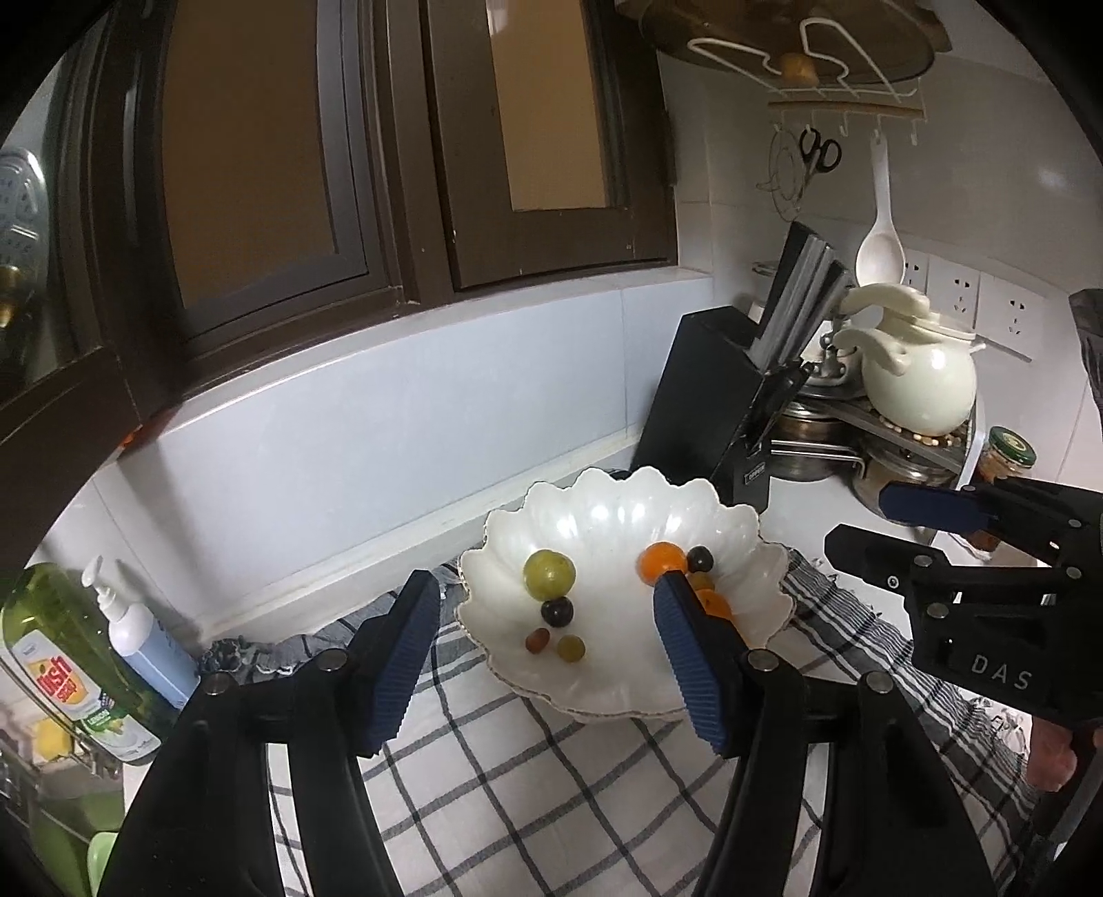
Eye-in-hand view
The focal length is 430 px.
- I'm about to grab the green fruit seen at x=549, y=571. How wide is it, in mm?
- 46 millimeters
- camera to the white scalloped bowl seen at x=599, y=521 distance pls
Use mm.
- 448 millimeters
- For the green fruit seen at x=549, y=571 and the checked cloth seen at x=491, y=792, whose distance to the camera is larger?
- The green fruit
